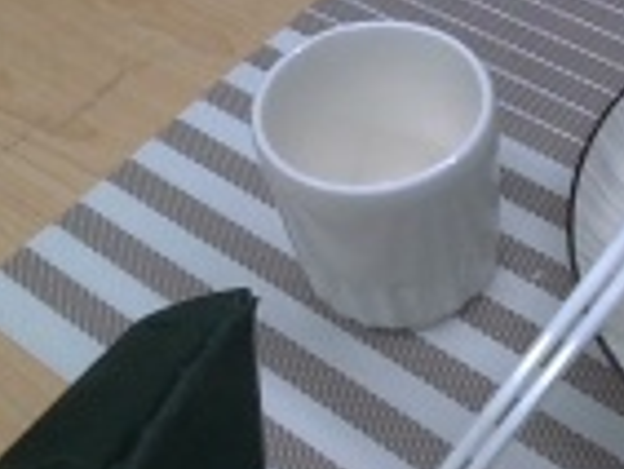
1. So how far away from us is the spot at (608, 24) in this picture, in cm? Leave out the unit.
35.0
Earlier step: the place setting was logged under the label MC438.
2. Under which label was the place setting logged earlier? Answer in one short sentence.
The place setting was logged under the label MC438.
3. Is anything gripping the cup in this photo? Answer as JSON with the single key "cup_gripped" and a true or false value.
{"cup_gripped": false}
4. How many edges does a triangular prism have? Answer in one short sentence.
A triangular prism has nine edges.
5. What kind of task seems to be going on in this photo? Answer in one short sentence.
It looks like tableware is being set out or cleared away at a place setting.
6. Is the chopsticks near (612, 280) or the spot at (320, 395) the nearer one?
chopsticks near (612, 280)
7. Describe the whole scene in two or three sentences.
A white cup stands on a grey and white striped placemat on a light wooden surface. Two thin white sticks and part of a dark-rimmed round dish are at the right. A dark, pointed object that looks like fabric reaches in from the lower left.
